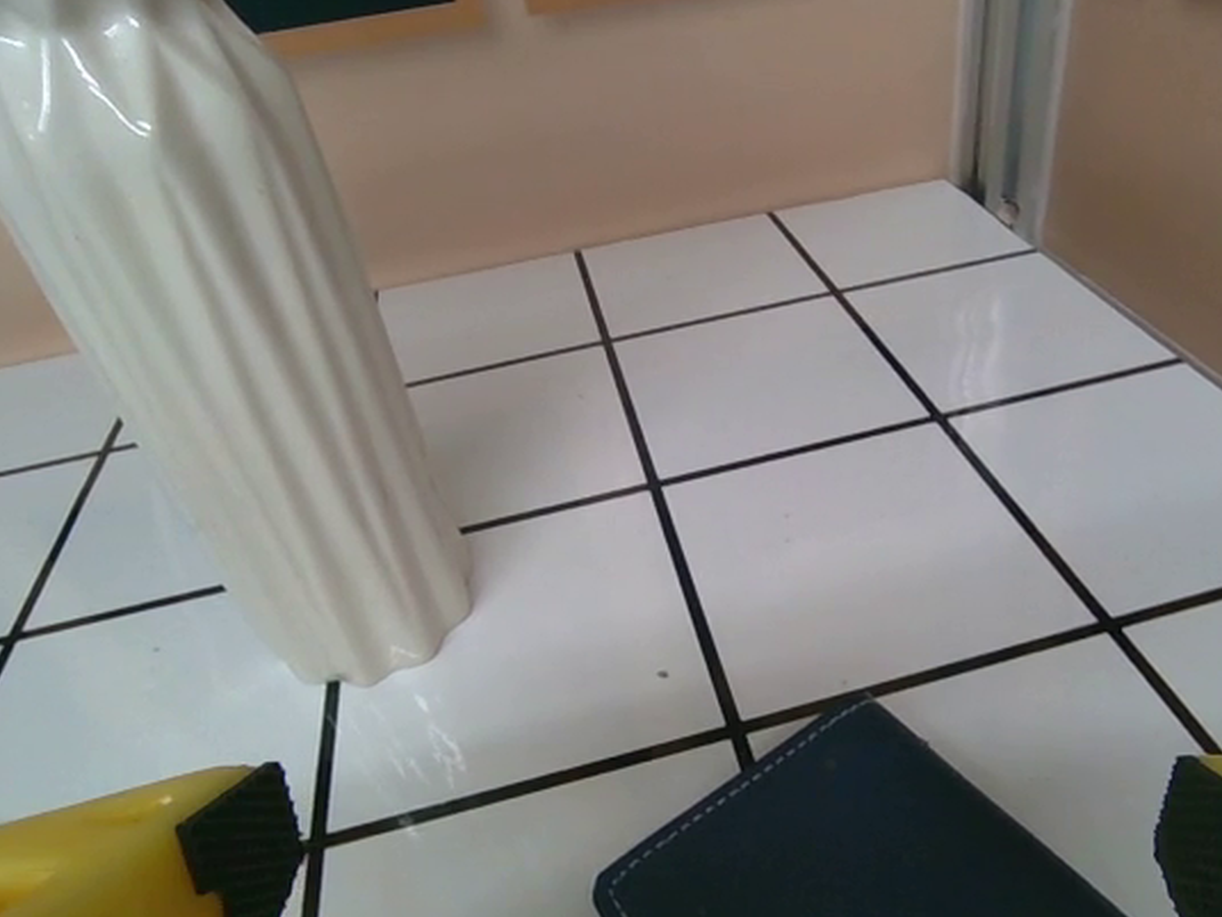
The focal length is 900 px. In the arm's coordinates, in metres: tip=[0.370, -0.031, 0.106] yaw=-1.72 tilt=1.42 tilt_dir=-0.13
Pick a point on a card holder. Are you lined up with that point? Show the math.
Card holder: pixel (901, 893)
Going straight down, the gripper lands: below the picture
Offset right in the picture ≈ 0.025 m
Offset up in the picture ≈ 0.036 m
Picture right, in the arm's axes = (cos(yaw), sin(yaw)) = (cos(-1.72), sin(-1.72)) = (-0.149, -0.989)
Picture up, in the arm's axes = (-sin(yaw), cos(yaw)) = (0.989, -0.149)
Move = offset right × picture right + offset up × picture up = 0.025 × (-0.149, -0.989) + 0.036 × (0.989, -0.149) = (0.032, -0.030) m
Goal = tip + move = (0.370, -0.031) + (0.032, -0.030) = (0.402, -0.061) m
Length of the move = √(0.032² + (-0.030)²) = 0.044 m
Lined up (within 0.02 m)? 0.044 ≥ 0.02, so no
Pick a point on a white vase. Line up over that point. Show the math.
White vase: pixel (226, 336)
Going straight down, the gripper lands: below the picture
Offset right in the picture ≈ -0.094 m
Offset up in the picture ≈ 0.103 m
Picture right, in the arm's axes = (cos(yaw), sin(yaw)) = (cos(-1.72), sin(-1.72)) = (-0.149, -0.989)
Picture up, in the arm's axes = (-sin(yaw), cos(yaw)) = (0.989, -0.149)
Move = offset right × picture right + offset up × picture up = -0.094 × (-0.149, -0.989) + 0.103 × (0.989, -0.149) = (0.116, 0.078) m
Goal = tip + move = (0.370, -0.031) + (0.116, 0.078) = (0.486, 0.047) m
Length of the move = √(0.116² + 0.078²) = 0.140 m
Lined up to begin with (within 0.02 m)? 0.140 ≥ 0.02, so no
